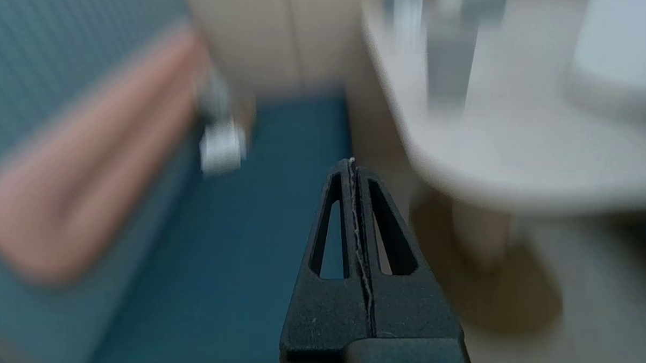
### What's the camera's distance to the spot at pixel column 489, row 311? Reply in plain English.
The spot at pixel column 489, row 311 appears at a camera distance of 42.0 in.

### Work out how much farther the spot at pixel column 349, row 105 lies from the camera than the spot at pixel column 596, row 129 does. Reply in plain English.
Compared with the spot at pixel column 596, row 129, the spot at pixel column 349, row 105 is farther from the lens by 44.3 in.

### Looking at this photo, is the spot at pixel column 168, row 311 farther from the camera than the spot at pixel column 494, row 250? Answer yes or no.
No

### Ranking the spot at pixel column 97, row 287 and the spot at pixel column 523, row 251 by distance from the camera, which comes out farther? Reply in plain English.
Looking at the spot at pixel column 97, row 287 and the spot at pixel column 523, row 251, the one further back is the spot at pixel column 523, row 251.

